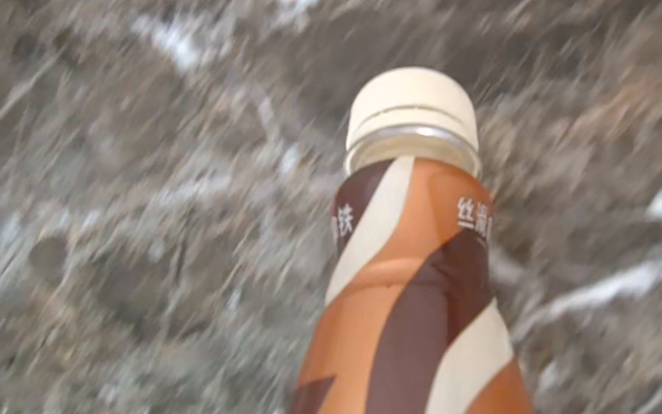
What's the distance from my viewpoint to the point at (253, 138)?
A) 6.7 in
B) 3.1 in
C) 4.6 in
A
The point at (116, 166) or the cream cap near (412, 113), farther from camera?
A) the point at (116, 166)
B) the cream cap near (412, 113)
A
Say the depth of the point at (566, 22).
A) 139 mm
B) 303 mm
A
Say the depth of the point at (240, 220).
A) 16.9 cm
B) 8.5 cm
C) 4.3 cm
A
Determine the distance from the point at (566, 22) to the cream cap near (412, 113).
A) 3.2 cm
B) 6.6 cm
B
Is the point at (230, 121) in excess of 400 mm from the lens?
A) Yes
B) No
B
